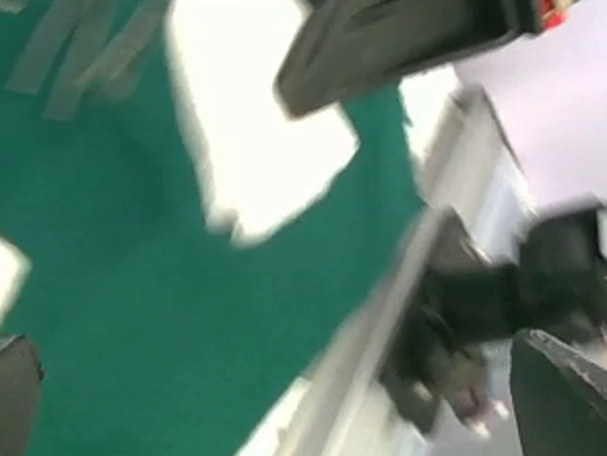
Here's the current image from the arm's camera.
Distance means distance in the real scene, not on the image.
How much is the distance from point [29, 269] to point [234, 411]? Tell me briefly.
The 3D distance between point [29, 269] and point [234, 411] comes to 5.3 inches.
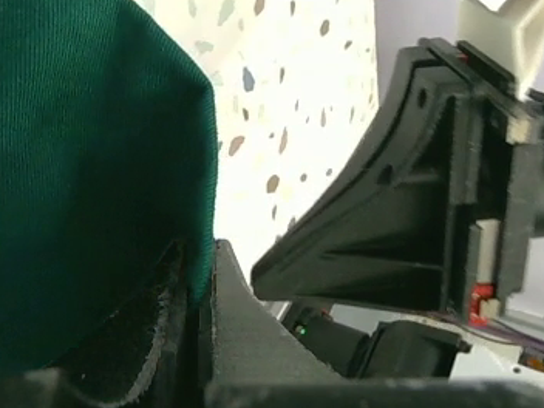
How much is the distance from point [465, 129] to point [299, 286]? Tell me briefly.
The 3D distance between point [465, 129] and point [299, 286] comes to 3.8 inches.
